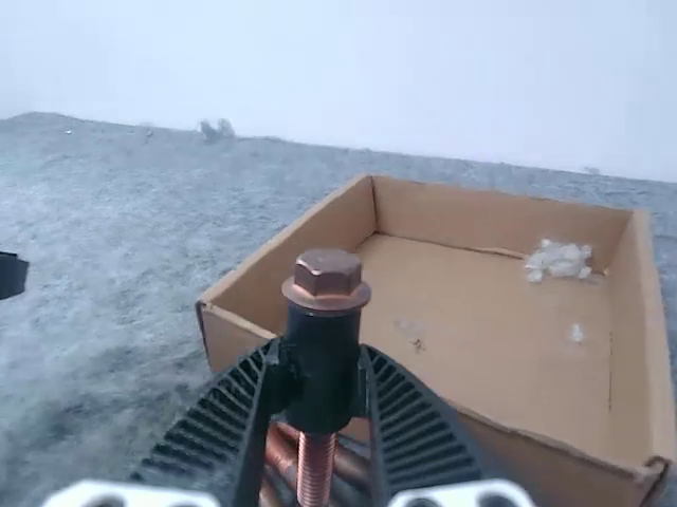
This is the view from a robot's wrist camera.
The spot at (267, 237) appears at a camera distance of 31.6 centimeters.
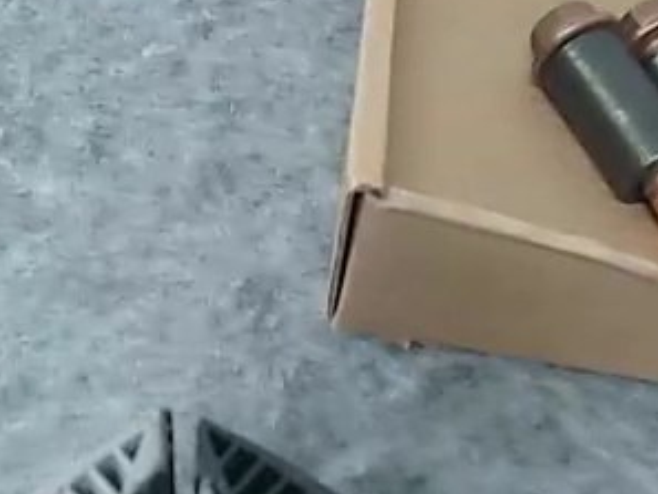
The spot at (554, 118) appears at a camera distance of 23.0 centimeters.
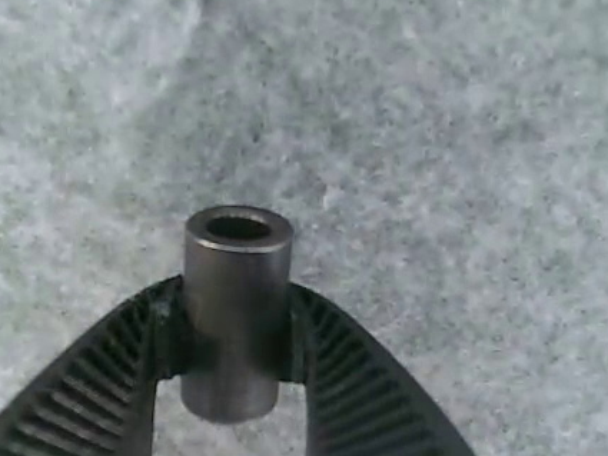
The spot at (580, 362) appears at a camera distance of 14.4 centimeters.
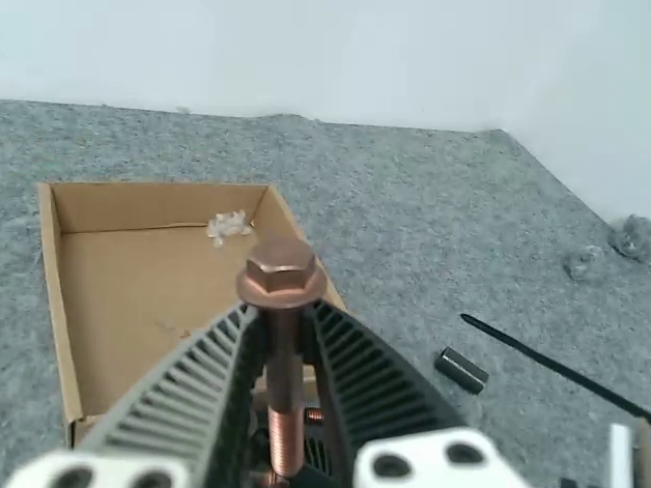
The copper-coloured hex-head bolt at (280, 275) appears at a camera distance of 10.4 centimeters.
